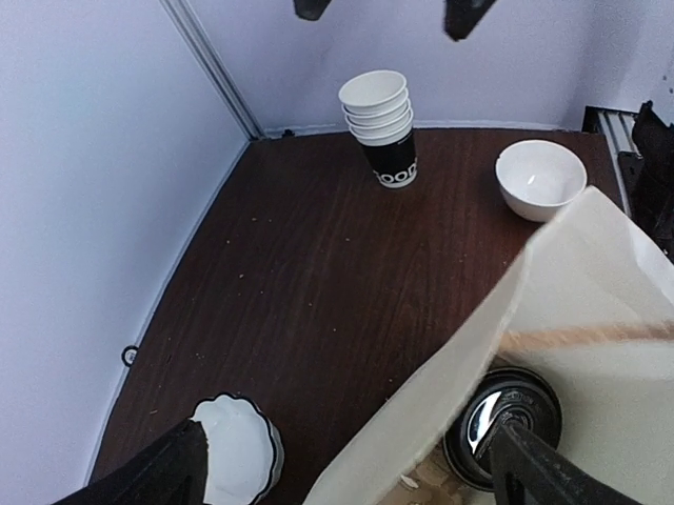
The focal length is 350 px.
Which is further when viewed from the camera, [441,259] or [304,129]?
[304,129]

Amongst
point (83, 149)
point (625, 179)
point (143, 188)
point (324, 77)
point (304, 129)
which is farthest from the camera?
point (304, 129)

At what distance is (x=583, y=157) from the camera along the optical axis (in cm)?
44.3

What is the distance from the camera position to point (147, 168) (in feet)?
1.804

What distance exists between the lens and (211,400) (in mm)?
378

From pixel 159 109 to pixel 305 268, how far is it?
0.412 metres

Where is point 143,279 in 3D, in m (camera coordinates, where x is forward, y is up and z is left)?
(0.564, -0.029, 0.363)

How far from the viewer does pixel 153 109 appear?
0.538 meters

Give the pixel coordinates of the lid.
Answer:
[495, 404]

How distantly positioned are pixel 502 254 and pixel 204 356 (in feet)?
1.391

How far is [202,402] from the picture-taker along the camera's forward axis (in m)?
0.376

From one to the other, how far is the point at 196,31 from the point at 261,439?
721mm

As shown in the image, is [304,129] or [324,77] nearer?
[324,77]

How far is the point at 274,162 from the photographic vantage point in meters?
0.663

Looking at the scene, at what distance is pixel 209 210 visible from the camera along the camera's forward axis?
64.8 centimetres

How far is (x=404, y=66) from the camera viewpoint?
551 millimetres

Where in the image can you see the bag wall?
(463,359)

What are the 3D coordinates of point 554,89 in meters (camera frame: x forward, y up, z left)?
(0.484, 0.296, -0.355)

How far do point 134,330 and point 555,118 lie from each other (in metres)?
0.848
